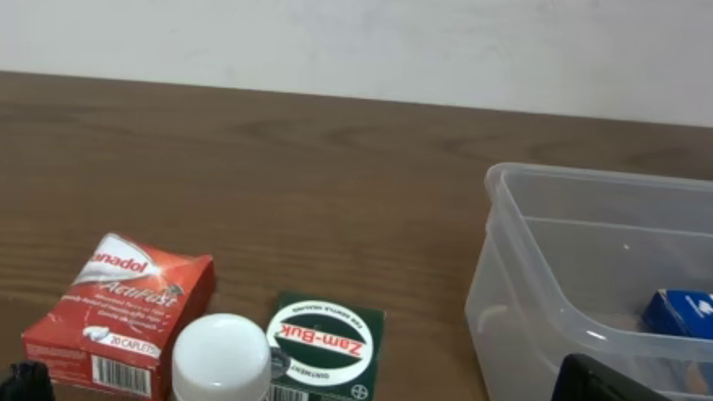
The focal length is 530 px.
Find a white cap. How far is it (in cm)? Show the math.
Position in the image: (220, 354)
Edge pixels: (172, 370), (270, 370)
Apparent size = 270 − 172 = 98 px
Physical size ≈ 2.9 cm
Depth = focal length × physical size ÷ apparent size = 530 × 2.9 ÷ 98 = 15.7 cm
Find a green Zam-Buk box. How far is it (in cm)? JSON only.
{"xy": [322, 333], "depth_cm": 28.0}
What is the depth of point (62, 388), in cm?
26.9
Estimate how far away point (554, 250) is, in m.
0.322
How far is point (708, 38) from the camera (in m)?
0.566
